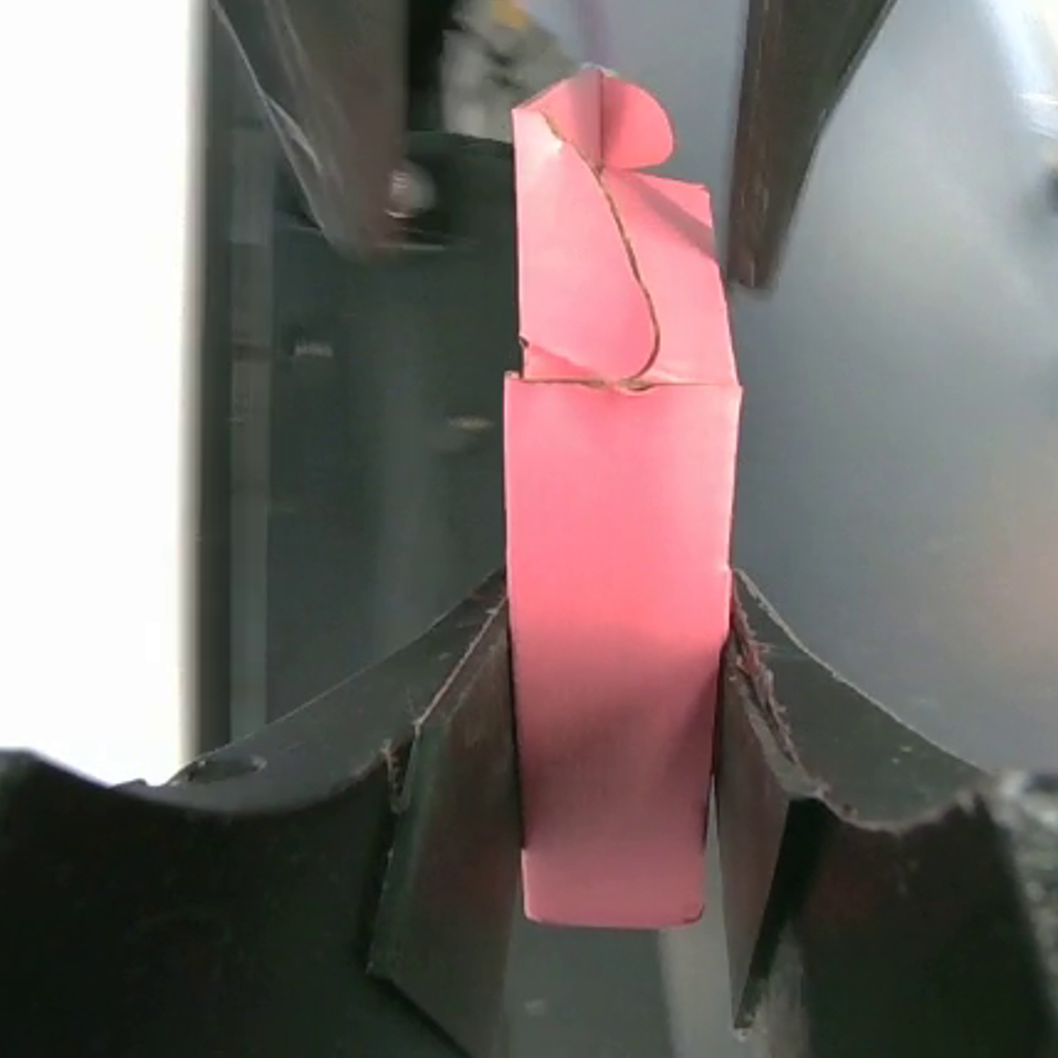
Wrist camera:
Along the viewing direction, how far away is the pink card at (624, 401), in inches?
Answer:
About 4.1in
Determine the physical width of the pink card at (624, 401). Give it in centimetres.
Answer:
About 2.5cm
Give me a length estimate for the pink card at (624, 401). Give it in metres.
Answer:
About 0.111m
